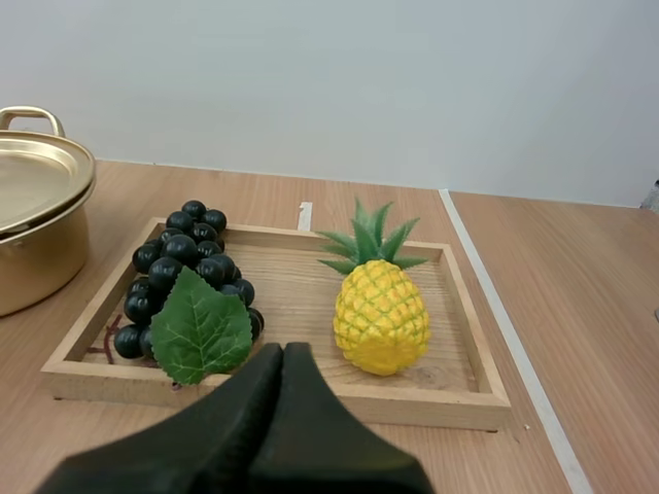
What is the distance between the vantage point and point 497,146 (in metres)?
0.458

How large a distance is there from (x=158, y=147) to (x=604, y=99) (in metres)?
0.500

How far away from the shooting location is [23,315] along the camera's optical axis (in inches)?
10.74

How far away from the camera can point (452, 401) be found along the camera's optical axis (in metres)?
0.224

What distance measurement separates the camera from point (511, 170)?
0.476 meters

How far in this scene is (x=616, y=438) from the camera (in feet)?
0.790

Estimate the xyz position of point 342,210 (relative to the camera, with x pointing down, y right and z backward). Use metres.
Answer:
(-0.043, 0.011, -0.428)

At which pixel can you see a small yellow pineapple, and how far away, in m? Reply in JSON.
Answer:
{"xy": [379, 312], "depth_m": 0.219}

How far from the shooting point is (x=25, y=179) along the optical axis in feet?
0.908

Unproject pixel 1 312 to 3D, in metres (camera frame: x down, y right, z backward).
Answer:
(0.041, -0.219, -0.262)

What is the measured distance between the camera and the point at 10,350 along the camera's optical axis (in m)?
0.249

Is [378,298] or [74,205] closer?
[378,298]

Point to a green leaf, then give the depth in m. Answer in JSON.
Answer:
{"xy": [200, 326], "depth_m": 0.217}

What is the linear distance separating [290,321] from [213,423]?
0.715 ft

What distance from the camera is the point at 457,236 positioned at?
1.340 ft

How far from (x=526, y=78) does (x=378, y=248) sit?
0.285 meters

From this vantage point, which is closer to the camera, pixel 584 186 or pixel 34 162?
pixel 34 162

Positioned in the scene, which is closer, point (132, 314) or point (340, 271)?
point (132, 314)

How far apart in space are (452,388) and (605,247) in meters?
0.287
